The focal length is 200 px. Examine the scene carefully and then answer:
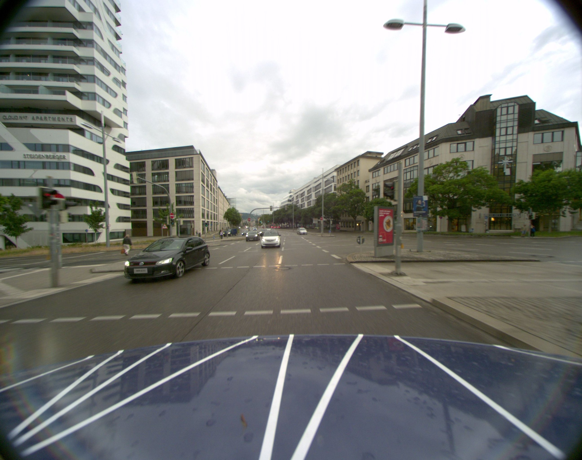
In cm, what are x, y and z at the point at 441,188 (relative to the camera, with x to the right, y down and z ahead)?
(2187, -635, 2993)

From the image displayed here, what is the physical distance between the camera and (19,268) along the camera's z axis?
13.0 metres

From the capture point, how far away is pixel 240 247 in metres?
20.1

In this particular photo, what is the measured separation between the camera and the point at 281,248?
17583 mm

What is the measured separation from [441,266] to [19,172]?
60841 mm

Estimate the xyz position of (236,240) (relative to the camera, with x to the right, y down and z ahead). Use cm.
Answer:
(-833, 127, 3068)

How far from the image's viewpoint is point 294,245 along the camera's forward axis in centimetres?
1925

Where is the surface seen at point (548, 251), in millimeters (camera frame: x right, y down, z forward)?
(16346, 1200, 13011)

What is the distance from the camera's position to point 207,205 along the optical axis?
213 feet

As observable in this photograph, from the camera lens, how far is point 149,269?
6468 mm

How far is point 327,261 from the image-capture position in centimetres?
1019

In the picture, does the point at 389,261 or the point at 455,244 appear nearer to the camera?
the point at 389,261

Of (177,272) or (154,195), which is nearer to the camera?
(177,272)

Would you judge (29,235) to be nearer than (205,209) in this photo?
Yes

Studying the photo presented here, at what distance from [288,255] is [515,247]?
54.6ft

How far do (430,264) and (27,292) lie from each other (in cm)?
1437

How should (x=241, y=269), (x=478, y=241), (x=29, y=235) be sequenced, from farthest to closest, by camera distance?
(x=29, y=235)
(x=478, y=241)
(x=241, y=269)

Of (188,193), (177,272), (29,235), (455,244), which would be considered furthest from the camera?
(188,193)

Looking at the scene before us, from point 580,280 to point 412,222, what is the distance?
5166cm

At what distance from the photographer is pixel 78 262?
13863mm

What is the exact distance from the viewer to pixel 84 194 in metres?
38.5

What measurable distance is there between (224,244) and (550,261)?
25.5 meters

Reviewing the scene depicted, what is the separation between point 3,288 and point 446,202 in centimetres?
4393
